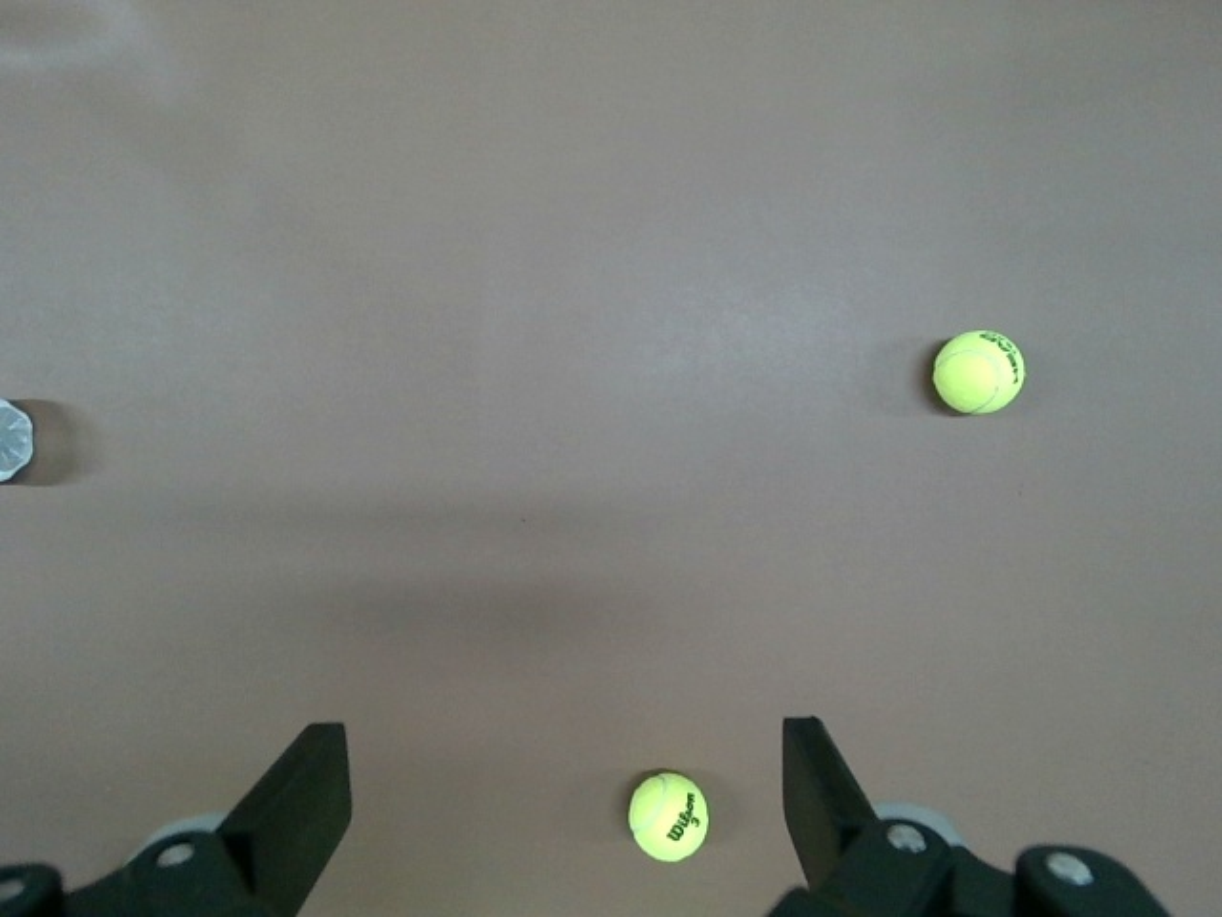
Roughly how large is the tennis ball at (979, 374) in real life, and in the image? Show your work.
True span ≈ 6.4 cm
Endpoints: (979, 331), (979, 413)
Apparent span = 413 - 331 = 82 px
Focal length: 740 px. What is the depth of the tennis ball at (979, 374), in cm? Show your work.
Depth = focal length · true span / apparent span = 740 · 6.4 / 82 = 57.8 cm
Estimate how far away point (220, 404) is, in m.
0.649
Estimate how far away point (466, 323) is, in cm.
63.6
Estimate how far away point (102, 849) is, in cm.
68.9
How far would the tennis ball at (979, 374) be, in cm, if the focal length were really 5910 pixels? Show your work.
Depth = focal length · true span / apparent span = 5910 · 6.4 / 82 = 461.3 cm
